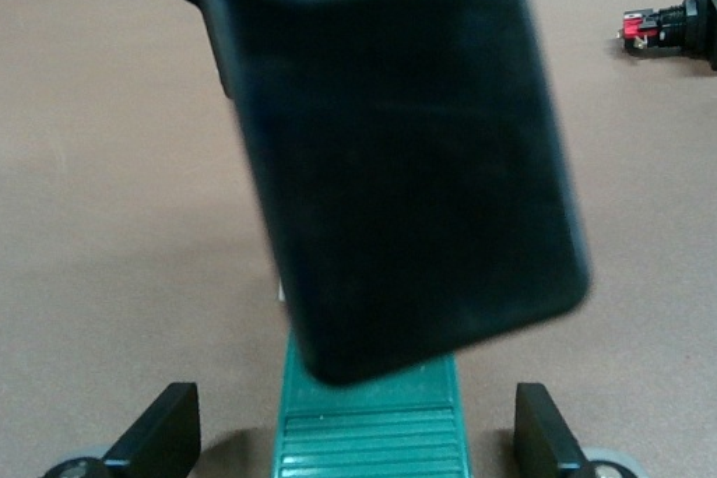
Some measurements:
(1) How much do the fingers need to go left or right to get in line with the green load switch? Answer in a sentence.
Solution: My estimate is 7 millimeters right.
